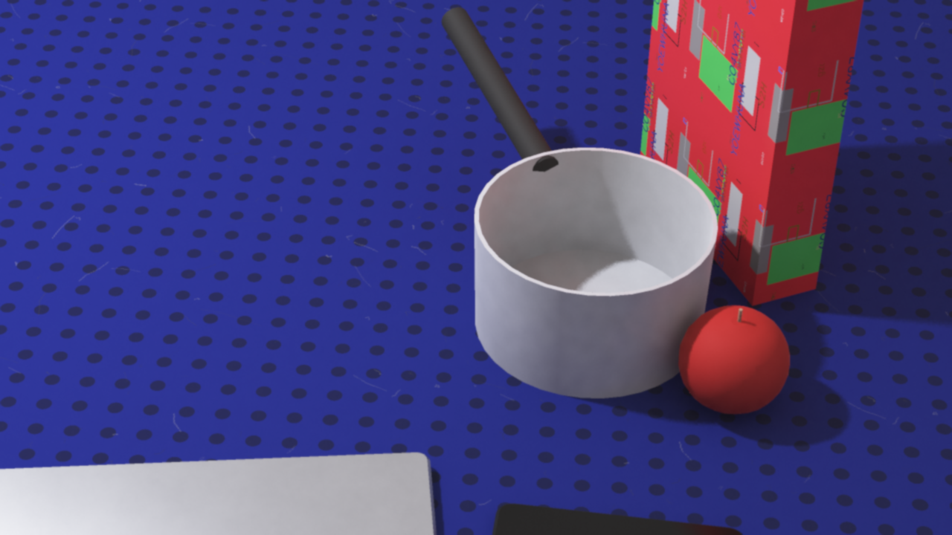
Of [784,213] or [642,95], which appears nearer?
[784,213]

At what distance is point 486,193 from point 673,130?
0.19m

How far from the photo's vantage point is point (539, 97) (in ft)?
5.45

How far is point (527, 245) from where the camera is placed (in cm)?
147.7

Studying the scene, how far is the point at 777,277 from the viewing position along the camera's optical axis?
1.45 metres

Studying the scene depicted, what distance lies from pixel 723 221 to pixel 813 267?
75 mm

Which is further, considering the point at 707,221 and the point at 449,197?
the point at 449,197

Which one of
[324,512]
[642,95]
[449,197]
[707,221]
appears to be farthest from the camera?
[642,95]

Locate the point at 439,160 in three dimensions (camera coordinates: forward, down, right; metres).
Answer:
(1.588, -0.086, -0.029)

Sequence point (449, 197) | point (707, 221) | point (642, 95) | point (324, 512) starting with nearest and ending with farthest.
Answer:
point (324, 512) < point (707, 221) < point (449, 197) < point (642, 95)

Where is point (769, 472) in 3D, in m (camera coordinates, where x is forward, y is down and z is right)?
(1.318, 0.138, 0.196)

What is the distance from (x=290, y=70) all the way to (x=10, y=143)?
0.25 meters

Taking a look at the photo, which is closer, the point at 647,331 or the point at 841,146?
the point at 647,331

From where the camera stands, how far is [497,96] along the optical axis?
147.4 centimetres

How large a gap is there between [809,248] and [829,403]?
128 mm

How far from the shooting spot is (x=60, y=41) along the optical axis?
1.72m

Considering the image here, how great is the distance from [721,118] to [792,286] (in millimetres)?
138

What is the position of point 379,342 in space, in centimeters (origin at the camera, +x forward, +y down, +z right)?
(141.3, 5.4, -6.9)

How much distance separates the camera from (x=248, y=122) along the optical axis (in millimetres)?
1625

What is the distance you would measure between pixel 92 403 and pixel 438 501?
25.6 cm

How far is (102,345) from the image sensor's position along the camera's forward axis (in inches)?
55.31

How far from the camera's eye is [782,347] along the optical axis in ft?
4.37

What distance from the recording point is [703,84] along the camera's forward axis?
1.44 metres
